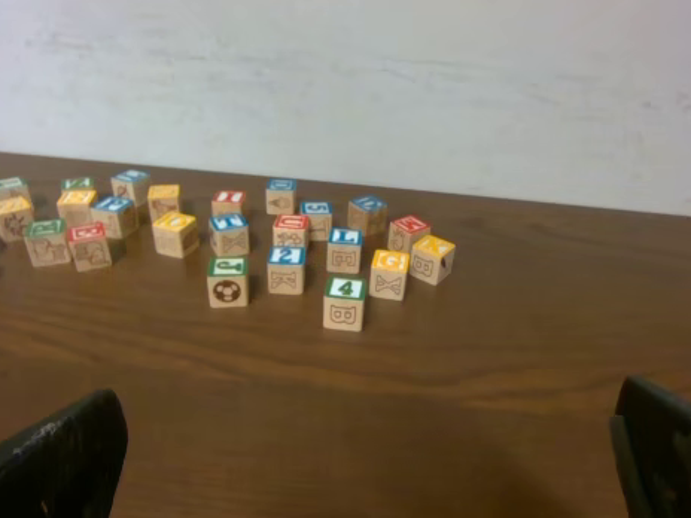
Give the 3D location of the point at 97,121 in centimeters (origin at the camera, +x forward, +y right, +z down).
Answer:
(62.0, -31.6, -17.6)

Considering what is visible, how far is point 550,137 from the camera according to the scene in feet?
1.871

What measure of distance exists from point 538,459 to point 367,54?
1.464 feet

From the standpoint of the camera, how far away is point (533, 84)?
541mm

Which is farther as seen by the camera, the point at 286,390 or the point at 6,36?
the point at 6,36

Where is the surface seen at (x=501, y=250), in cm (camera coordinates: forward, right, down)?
(50.0, 16.3, -0.9)

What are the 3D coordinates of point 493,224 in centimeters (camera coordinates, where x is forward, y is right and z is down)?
(55.4, 17.2, -4.0)

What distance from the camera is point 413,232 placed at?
45.9 centimetres

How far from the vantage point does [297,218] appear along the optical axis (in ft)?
1.533

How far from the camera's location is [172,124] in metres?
0.612

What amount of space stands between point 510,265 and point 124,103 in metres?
0.499

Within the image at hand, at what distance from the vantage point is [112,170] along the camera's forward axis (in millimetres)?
622

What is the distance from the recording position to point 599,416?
31.7 cm

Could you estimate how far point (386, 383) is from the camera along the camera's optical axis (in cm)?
33.4

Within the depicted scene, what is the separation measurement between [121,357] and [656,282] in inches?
18.95

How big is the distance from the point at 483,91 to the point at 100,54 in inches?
17.87

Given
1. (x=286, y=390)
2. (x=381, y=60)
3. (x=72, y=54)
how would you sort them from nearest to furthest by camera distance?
(x=286, y=390) → (x=381, y=60) → (x=72, y=54)

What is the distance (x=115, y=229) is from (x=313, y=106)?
10.42 inches

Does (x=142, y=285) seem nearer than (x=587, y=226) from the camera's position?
Yes

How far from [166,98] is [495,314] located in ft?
1.523

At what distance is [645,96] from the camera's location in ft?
1.750

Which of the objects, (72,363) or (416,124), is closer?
(72,363)

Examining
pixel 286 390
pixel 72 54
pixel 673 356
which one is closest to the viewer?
pixel 286 390
